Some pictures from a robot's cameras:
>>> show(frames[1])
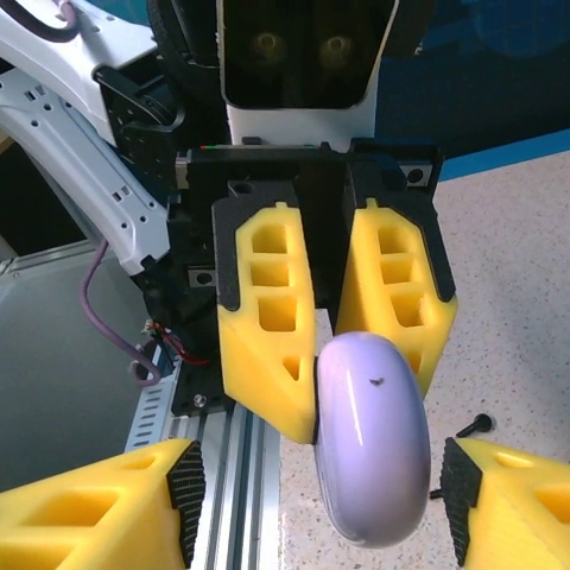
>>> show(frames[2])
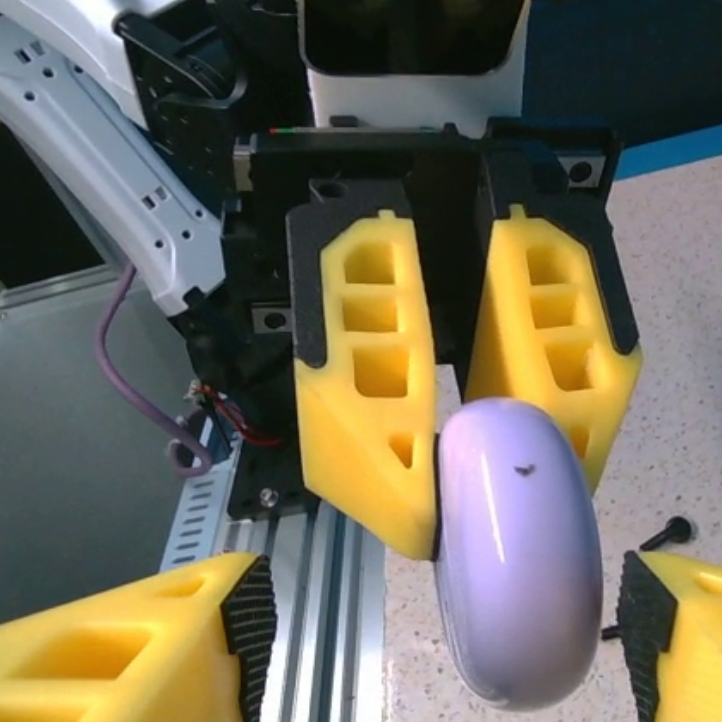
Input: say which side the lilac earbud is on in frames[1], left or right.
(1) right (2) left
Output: (1)
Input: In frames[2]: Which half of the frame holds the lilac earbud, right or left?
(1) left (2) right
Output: (2)
